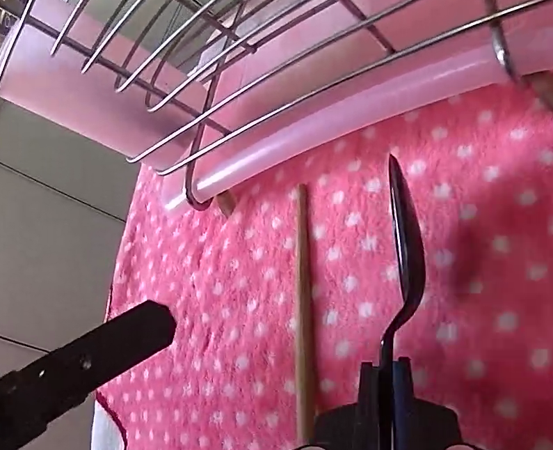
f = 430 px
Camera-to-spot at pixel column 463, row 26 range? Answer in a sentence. The distance between the lens and the spot at pixel column 463, row 26 is 4.8 inches.
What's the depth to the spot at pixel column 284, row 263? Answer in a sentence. The distance between the lens and the spot at pixel column 284, row 263 is 8.1 inches.
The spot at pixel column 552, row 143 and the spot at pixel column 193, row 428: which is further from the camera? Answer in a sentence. Comparing the spot at pixel column 552, row 143 with the spot at pixel column 193, row 428, the object at greater depth is the spot at pixel column 193, row 428.
